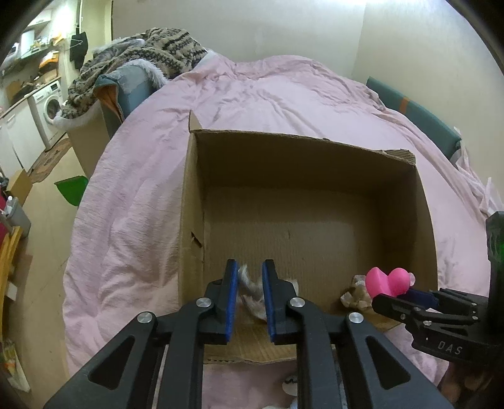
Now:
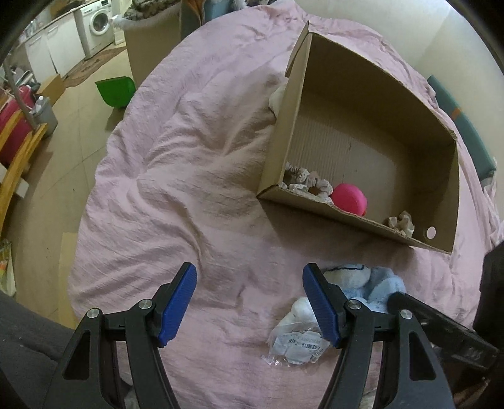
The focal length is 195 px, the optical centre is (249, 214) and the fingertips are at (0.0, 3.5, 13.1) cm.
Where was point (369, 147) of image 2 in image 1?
[314, 222]
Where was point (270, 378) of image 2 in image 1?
out of view
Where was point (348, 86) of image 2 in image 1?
[267, 167]
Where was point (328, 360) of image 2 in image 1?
out of view
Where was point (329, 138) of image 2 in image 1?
[263, 235]
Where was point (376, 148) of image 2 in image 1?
[324, 218]
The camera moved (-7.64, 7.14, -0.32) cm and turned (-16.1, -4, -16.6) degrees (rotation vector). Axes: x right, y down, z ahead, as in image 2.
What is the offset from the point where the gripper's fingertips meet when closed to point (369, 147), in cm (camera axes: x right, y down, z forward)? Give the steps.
Match in image 1: (314, 222)
Lens distortion: too large to triangulate
Depth by eye ≈ 24.3 cm
Right of the camera ≈ 18.3 cm
Down from the camera ≈ -10.1 cm
From the fingertips = (right, down, depth) - fingertips = (18.3, -10.1, 24.3) - (0.0, 3.5, 13.1) = (18.3, -13.6, 11.2) cm
Would the fingertips close on that exact spot? no
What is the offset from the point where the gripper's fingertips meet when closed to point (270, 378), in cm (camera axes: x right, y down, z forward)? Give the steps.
Match in image 1: out of view, so can't triangulate
Depth by eye ≈ 13.2 cm
Right of the camera ≈ 1.9 cm
Down from the camera ≈ 15.2 cm
From the fingertips = (right, down, depth) - fingertips = (1.9, 15.2, 13.2) - (0.0, 3.5, 13.1) = (1.9, 11.7, 0.1) cm
Would the fingertips close on that exact spot? no
